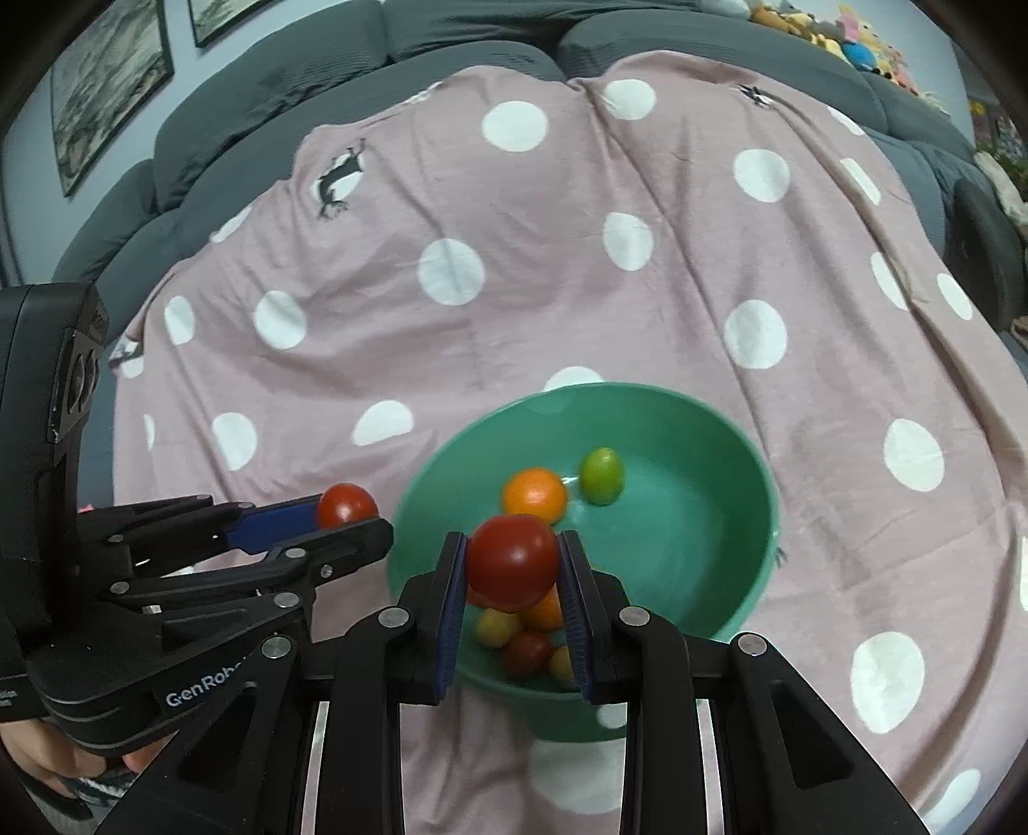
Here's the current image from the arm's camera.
Does the green fruit seen at x=601, y=474 measure less than 0.06 meters from side to side? Write 1 for yes and 0 for no. Answer: 1
Ignore everything else; how wide is the red tomato seen at x=512, y=557 in metres? Tell me briefly. Answer: Somewhere near 0.026 meters.
Compare the depth of the pink spotted cloth and the green bowl. Which is farther? Tell me briefly. Answer: The pink spotted cloth is further.
How far away from the viewer does the red tomato seen at x=512, y=557 sit in metres? Tell me briefly. Answer: Roughly 0.103 meters.
